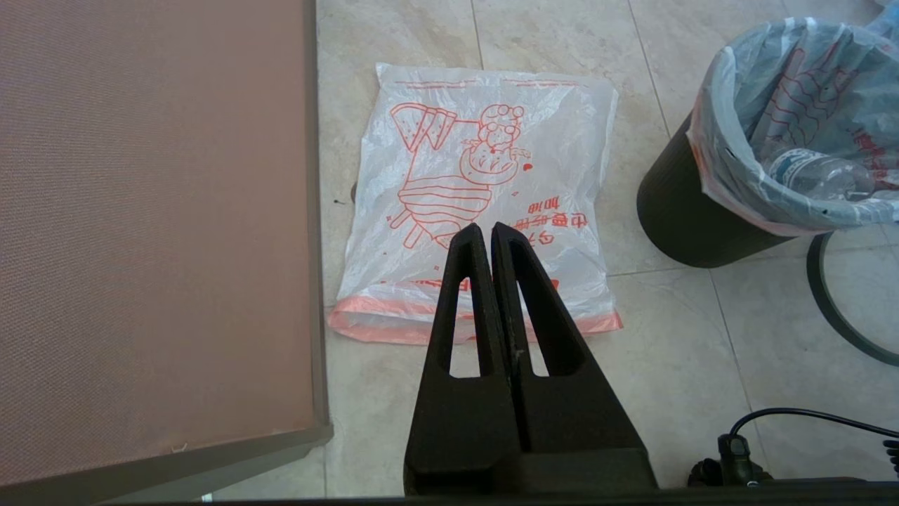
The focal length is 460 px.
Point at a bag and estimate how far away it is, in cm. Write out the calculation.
Pixel: (485, 141)
Opposite edges: (356, 201), (594, 215)
Size in pixels = √((594 - 356)² + (215 - 201)²) = 238 px
Physical size ≈ 35.6 cm
Depth = focal length × physical size / size in pixels = 460 × 35.6 / 238 = 68.8 cm
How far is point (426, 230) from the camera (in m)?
0.686
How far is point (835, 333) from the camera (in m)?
0.691
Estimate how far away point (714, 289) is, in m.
0.708
